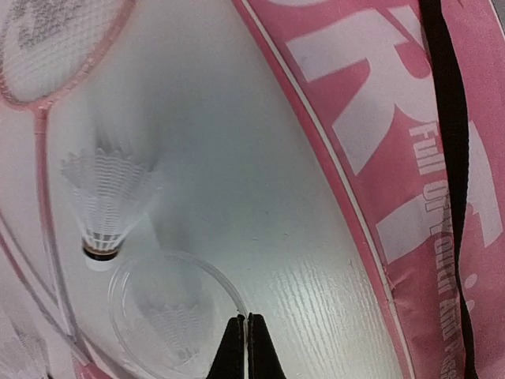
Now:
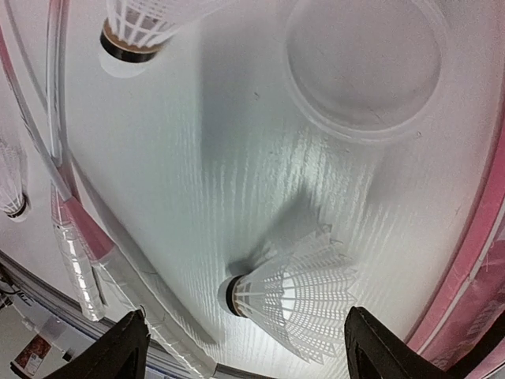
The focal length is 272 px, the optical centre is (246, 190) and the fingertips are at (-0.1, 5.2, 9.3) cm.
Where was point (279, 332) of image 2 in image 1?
out of view
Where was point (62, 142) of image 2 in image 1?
[73, 324]
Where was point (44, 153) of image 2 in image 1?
[62, 333]
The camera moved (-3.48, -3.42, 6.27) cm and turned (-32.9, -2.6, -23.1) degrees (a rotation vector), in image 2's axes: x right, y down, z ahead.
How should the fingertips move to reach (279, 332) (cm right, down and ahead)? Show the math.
Same point in image 1: out of view, so can't triangulate
Depth by eye ≈ 13.1 cm
Right of the camera ≈ 1.7 cm
Down from the camera ≈ 7.6 cm
From the fingertips = (right, down, depth) − fingertips = (1.7, 7.6, 13.1) − (-0.1, 5.2, 9.3) = (1.8, 2.4, 3.8) cm
Would closing now pinch that exact spot? no
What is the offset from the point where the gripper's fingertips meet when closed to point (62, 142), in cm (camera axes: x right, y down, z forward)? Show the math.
Same point in image 1: (73, 324)
Lens distortion: too large to triangulate
Depth by eye ≈ 15.4 cm
Right of the camera ≈ -12.5 cm
Down from the camera ≈ -3.2 cm
From the fingertips = (right, down, depth) − fingertips = (-12.5, -3.2, 15.4) − (-0.1, 5.2, 9.3) = (-12.4, -8.4, 6.1) cm
Would closing now pinch that exact spot? no
